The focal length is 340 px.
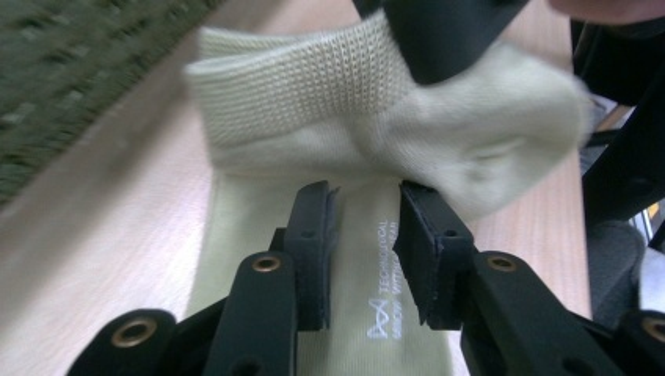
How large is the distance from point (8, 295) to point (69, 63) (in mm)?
70

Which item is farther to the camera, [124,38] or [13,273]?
[124,38]

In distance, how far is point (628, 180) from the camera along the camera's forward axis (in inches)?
11.75

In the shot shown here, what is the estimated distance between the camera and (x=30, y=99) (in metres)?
0.098

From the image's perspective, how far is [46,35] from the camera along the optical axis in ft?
0.312

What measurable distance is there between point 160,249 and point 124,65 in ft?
0.237

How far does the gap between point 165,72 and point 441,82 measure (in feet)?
0.393

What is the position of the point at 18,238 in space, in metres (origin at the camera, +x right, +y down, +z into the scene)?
(-0.093, 0.015, 0.100)

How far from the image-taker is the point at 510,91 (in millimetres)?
78

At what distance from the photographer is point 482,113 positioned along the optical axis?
0.263ft

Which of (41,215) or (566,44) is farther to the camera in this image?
(566,44)

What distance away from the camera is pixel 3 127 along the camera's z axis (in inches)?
3.71

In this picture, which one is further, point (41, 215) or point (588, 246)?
point (588, 246)

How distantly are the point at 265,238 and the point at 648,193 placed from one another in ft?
1.168

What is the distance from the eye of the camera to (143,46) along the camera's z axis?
0.432ft

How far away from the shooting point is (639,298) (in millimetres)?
197

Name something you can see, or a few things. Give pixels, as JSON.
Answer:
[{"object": "sock", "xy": [369, 141]}]

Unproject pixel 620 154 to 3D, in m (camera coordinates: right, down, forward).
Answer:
(0.249, -0.029, 0.293)
